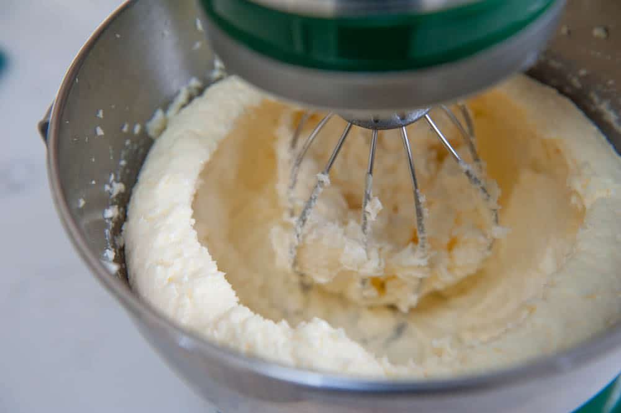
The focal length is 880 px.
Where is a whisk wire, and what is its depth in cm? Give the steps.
Position in the image: (416, 194)
Opposite edges: (403, 126), (425, 251)
Size in the image = √((425 - 403)² + (251 - 126)²) = 127 px
True size ≈ 6.5 cm
Distance = focal length · true size / size in the image = 880 · 6.5 / 127 = 45.0 cm
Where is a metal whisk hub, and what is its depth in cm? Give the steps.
Position in the image: (385, 119)
Opposite edges: (341, 117), (428, 112)
Size in the image = √((428 - 341)² + (117 - 112)²) = 87 px
True size ≈ 4.0 cm
Distance = focal length · true size / size in the image = 880 · 4.0 / 87 = 40.5 cm
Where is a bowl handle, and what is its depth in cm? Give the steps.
Position in the image: (45, 123)
Opposite edges: (43, 141), (52, 102)
Size in the image = √((52 - 43)² + (141 - 102)²) = 40 px
True size ≈ 2.0 cm
Distance = focal length · true size / size in the image = 880 · 2.0 / 40 = 44.0 cm
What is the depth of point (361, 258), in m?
0.48
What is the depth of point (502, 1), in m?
0.31
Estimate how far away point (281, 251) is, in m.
0.51
